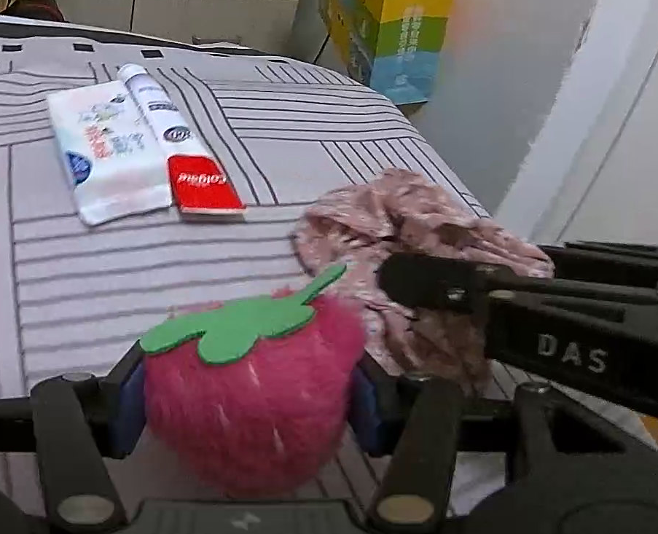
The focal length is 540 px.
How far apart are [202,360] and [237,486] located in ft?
0.109

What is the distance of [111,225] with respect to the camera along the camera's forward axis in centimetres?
22.2

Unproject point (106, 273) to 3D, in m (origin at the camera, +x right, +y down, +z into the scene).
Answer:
(-0.088, 0.003, 0.204)

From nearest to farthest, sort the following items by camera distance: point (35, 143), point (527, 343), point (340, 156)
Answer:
point (527, 343)
point (35, 143)
point (340, 156)

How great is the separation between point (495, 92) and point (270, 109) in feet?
1.363

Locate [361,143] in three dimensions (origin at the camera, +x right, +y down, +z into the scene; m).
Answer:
(0.022, -0.080, 0.350)

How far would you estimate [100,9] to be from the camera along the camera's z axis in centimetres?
85.1

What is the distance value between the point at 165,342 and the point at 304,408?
0.039 meters

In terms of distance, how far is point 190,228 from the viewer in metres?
0.236

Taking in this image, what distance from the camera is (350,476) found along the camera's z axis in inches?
6.94

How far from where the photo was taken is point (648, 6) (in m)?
0.507

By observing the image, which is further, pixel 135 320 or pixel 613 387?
pixel 135 320

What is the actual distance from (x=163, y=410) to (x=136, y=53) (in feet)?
1.085

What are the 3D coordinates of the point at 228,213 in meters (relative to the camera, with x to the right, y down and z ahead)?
(-0.044, -0.023, 0.236)

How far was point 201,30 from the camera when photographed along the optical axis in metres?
0.989

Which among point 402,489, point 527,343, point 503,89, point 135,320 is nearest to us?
point 402,489

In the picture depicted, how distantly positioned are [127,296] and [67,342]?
3.2 cm

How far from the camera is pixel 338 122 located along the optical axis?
14.23 inches

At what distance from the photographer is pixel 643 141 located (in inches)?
26.35

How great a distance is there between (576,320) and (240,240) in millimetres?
158

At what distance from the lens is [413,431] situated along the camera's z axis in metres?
0.089

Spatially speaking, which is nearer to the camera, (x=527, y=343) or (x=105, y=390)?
(x=105, y=390)

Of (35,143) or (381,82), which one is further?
(381,82)
